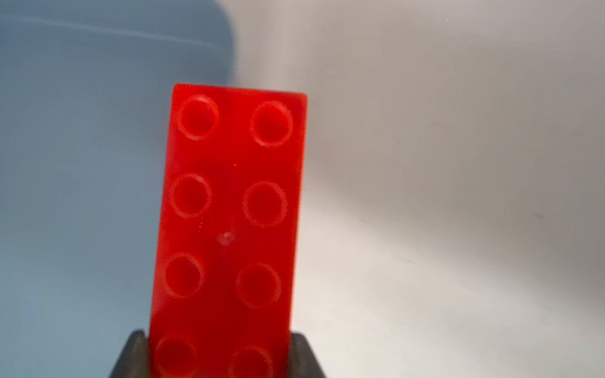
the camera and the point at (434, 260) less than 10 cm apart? no
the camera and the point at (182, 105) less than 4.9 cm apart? no
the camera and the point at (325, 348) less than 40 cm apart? yes
